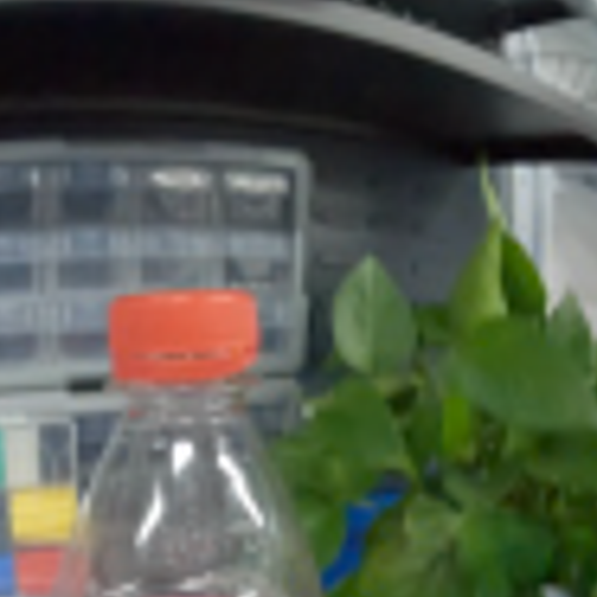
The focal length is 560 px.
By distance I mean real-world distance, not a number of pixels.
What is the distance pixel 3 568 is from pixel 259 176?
34.8 cm

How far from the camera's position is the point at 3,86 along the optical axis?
398 mm

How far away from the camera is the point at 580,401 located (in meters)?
0.236

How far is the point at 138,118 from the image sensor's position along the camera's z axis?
0.538 m

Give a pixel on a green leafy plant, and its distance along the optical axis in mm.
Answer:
(542,452), 298 mm

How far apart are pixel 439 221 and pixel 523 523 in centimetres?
54.1

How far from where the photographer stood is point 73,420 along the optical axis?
35.1cm

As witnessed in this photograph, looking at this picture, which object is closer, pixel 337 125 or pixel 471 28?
pixel 337 125

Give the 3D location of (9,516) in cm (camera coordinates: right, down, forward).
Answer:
(-19.1, 14.0, 31.7)

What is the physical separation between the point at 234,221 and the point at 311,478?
0.679ft

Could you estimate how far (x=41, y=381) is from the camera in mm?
374

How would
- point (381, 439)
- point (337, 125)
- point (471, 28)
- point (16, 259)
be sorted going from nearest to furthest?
1. point (381, 439)
2. point (16, 259)
3. point (337, 125)
4. point (471, 28)

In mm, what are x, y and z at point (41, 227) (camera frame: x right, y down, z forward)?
(-177, -58, 370)

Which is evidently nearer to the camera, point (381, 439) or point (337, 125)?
point (381, 439)

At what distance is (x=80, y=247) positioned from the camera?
38.4 centimetres

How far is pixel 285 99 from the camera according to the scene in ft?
1.703

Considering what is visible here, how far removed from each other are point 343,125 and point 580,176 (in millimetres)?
494

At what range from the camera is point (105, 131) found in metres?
0.525

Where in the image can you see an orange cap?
(189, 337)
